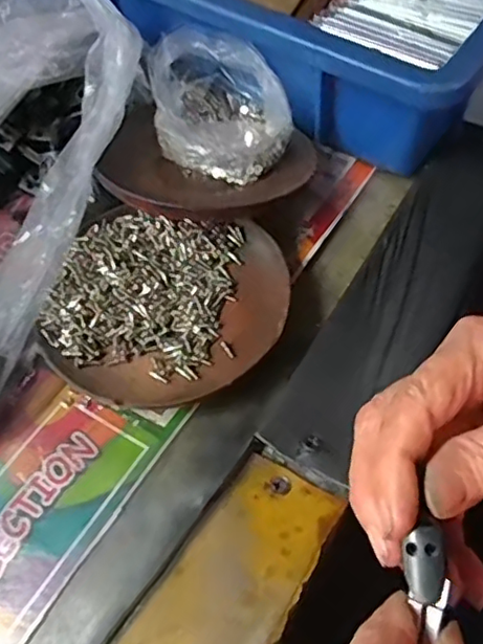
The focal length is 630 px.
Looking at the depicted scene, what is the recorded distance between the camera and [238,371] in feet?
0.893

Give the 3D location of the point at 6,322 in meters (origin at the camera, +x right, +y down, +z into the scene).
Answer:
(-0.099, 0.000, 0.275)

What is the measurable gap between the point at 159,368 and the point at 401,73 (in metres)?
0.173

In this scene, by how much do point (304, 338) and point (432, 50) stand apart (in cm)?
19.8

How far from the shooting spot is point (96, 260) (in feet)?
0.996

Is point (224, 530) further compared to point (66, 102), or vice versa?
point (66, 102)

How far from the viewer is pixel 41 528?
259mm

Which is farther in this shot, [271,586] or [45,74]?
[45,74]

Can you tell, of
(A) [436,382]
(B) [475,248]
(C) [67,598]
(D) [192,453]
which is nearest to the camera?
(A) [436,382]

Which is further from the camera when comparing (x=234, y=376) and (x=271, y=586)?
(x=234, y=376)

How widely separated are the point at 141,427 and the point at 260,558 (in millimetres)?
75

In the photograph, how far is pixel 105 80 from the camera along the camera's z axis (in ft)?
1.090

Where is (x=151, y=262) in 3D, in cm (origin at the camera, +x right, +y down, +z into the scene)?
(-4.3, -2.9, 30.8)

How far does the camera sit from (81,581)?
24.4cm

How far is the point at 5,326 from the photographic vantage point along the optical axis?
275 mm

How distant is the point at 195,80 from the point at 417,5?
148 mm

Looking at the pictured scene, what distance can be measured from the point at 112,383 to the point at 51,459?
0.131 ft

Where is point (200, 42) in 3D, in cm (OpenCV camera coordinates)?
(-2.2, -15.3, 34.3)

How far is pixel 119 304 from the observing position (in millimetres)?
295

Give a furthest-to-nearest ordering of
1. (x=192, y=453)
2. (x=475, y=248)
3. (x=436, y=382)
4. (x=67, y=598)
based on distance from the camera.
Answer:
(x=475, y=248), (x=192, y=453), (x=67, y=598), (x=436, y=382)

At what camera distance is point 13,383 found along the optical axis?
0.291 metres

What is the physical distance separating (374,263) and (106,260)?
130mm

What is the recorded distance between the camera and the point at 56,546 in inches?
9.99
